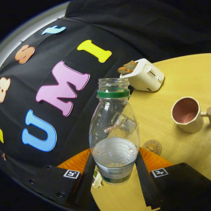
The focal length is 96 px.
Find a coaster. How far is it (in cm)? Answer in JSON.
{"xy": [152, 146], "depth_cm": 30.9}
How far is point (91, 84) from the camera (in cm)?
62.6
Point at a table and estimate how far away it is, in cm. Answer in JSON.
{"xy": [190, 73], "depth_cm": 31.3}
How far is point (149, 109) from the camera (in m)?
0.449
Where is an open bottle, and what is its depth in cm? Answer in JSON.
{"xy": [114, 132], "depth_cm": 8.7}
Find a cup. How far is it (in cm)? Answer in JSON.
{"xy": [187, 114], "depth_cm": 24.1}
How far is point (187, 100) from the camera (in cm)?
19.8
